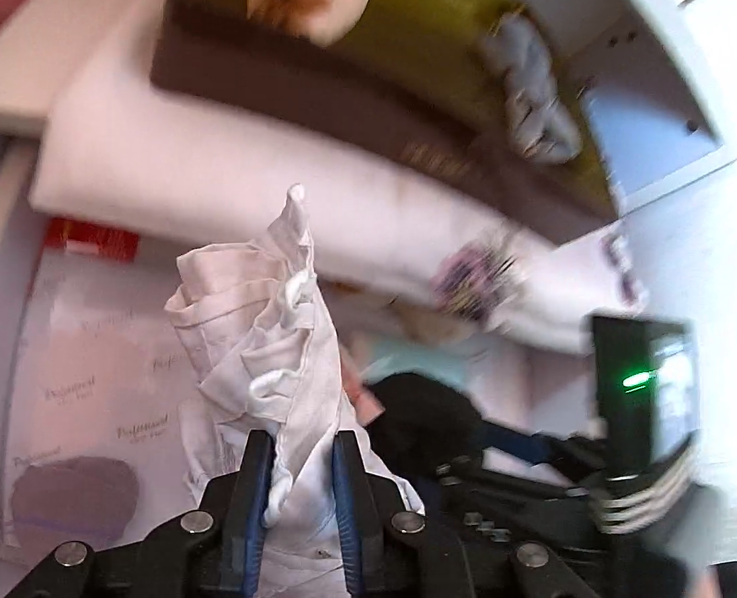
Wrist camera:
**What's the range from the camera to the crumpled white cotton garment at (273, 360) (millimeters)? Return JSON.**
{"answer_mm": 107}

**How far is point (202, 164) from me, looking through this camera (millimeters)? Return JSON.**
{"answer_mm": 155}

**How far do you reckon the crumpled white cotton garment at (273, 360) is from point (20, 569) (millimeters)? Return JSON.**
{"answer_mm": 239}

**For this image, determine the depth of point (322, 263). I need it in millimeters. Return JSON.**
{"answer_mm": 197}

